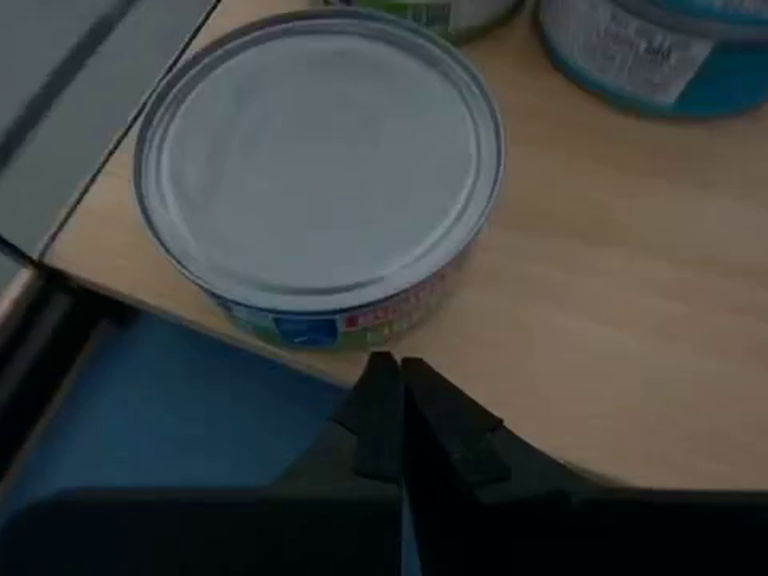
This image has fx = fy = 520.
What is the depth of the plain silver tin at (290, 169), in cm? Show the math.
Real size ≈ 8.7 cm
Opposite edges: (144, 219), (493, 102)
Size in the image = √((493 - 144)² + (219 - 102)²) = 368 px
Depth = focal length × real size / size in the image = 520 × 8.7 / 368 = 12.3 cm
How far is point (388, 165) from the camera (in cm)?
12.0
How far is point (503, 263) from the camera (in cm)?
14.6
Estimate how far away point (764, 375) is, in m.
0.131
